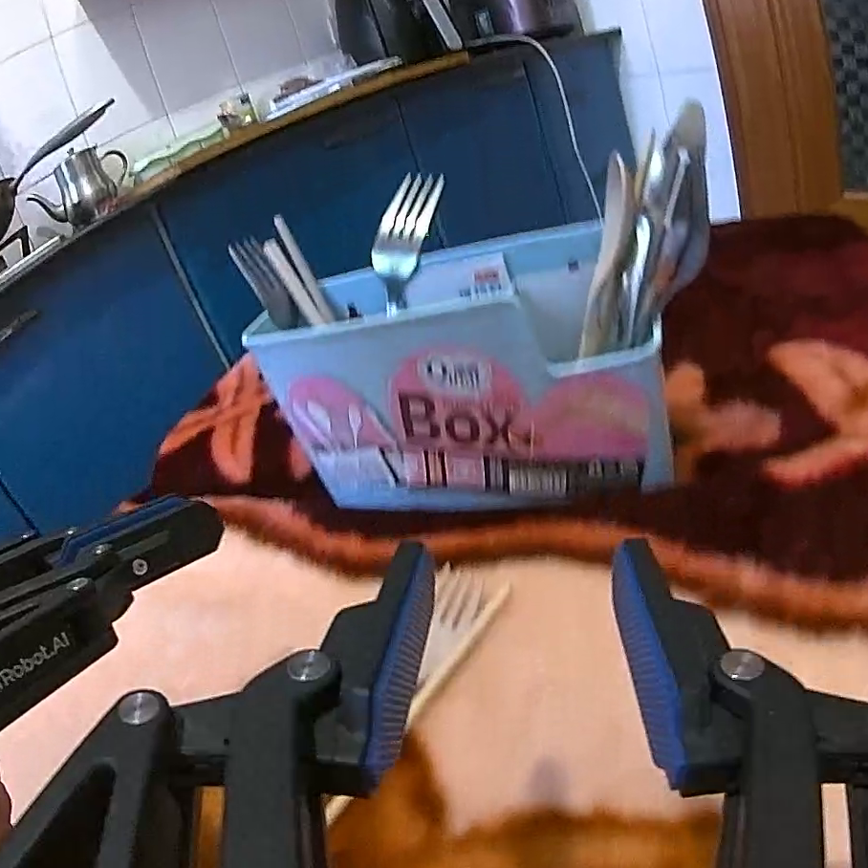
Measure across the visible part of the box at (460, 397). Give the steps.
Actual size ≈ 12.6 cm
Edge pixels: (438, 252), (478, 509)
Size in the image = √((478 - 438)² + (509 - 252)²) = 260 px
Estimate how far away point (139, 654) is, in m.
0.244
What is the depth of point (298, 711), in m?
0.068
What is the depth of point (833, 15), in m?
0.929
